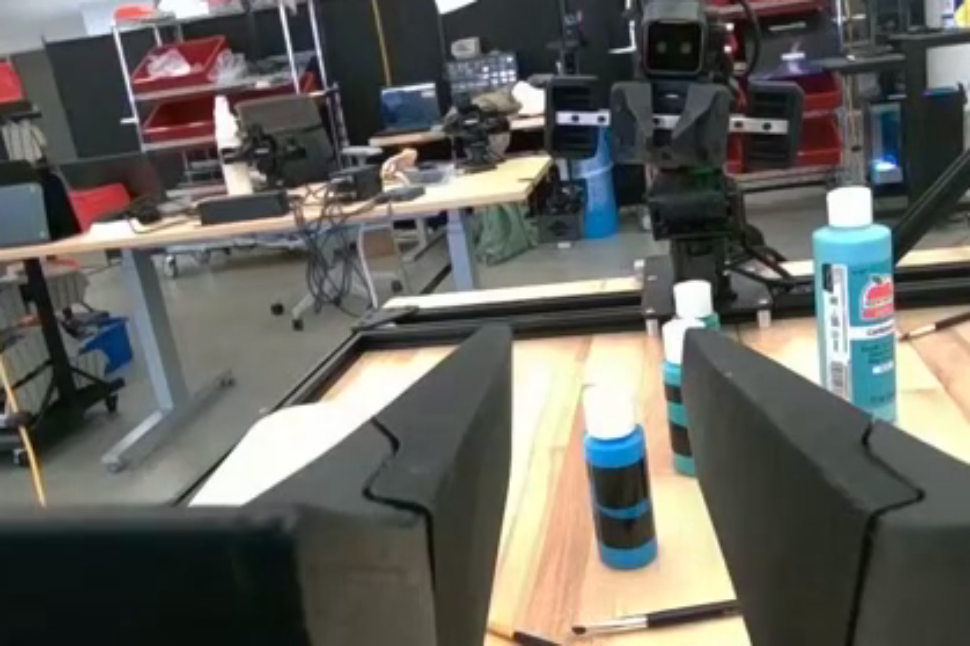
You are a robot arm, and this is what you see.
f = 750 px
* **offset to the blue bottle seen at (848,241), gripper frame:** Right by 0.174 m, then down by 0.099 m, then forward by 0.318 m
